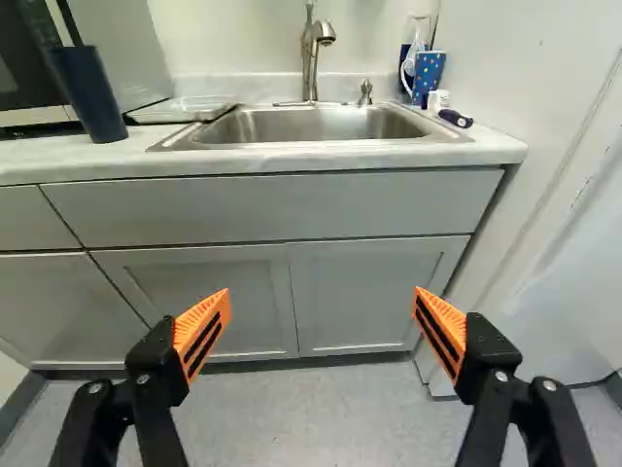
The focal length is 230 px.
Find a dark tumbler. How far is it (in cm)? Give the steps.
Pixel: (90, 96)
Opposite edges: (67, 101), (109, 83)
Size in the image = √((109 - 67)² + (101 - 83)²) = 46 px
True size ≈ 8.1 cm
Distance from the camera = focal length × true size / size in the image = 230 × 8.1 / 46 = 40.5 cm
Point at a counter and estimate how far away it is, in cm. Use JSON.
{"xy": [292, 159], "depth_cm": 40.6}
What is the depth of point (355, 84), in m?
0.805
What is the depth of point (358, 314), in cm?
66.6
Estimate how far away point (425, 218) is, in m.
0.488
